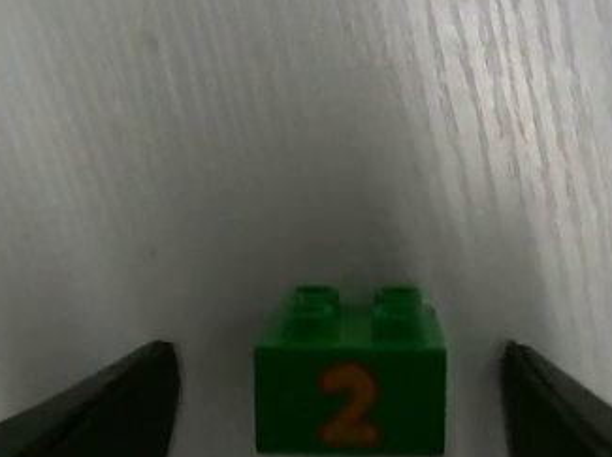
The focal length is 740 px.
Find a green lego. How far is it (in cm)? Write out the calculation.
Position in the image: (324, 350)
Endpoints: (255, 371), (445, 371)
Size in the image = 445 - 255 = 190 px
True size ≈ 3.1 cm
Depth = focal length × true size / size in the image = 740 × 3.1 / 190 = 12.1 cm
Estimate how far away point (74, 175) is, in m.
0.146
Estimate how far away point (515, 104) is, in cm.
14.1
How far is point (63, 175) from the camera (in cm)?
14.6
